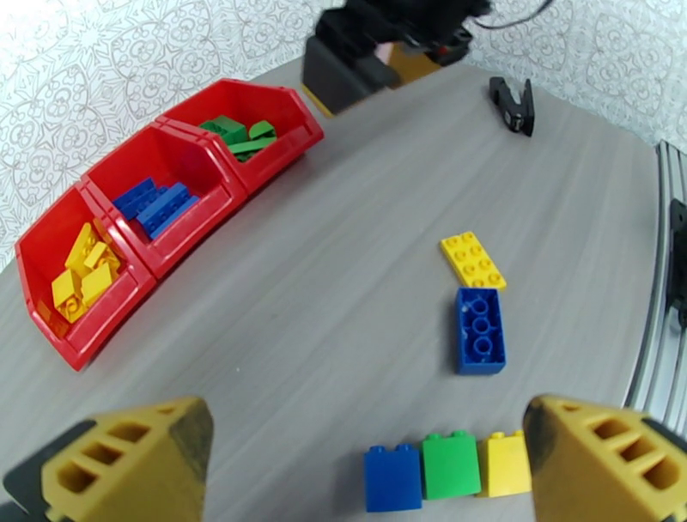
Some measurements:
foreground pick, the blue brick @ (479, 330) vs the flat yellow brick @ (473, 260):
The blue brick.
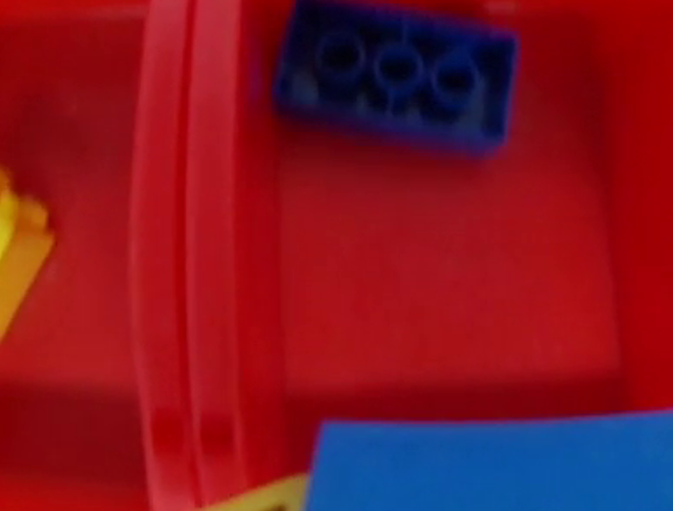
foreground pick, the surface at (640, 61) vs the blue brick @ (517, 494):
The blue brick @ (517, 494).
